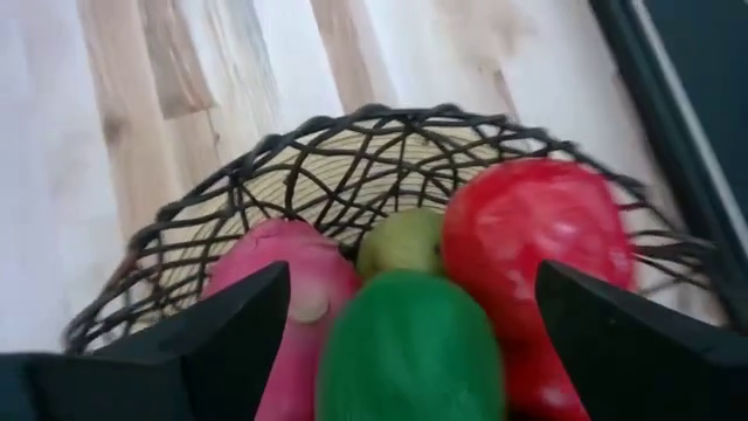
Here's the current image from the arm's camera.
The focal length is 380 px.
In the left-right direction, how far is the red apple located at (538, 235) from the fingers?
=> right 1.8 inches
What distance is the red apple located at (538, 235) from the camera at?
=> 5.1 inches
